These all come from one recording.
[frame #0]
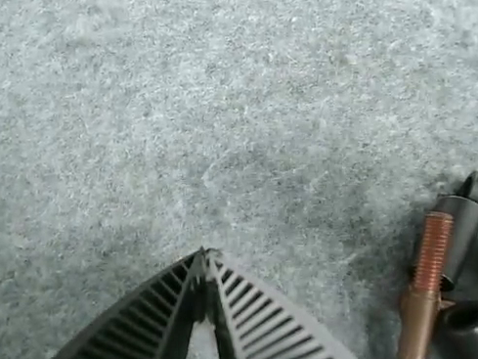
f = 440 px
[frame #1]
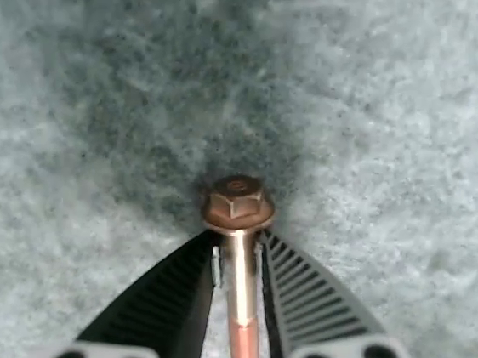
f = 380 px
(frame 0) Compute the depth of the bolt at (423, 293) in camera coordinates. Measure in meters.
0.148m
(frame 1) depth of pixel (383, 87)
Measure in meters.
0.110m
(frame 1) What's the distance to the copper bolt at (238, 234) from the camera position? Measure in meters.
0.114m
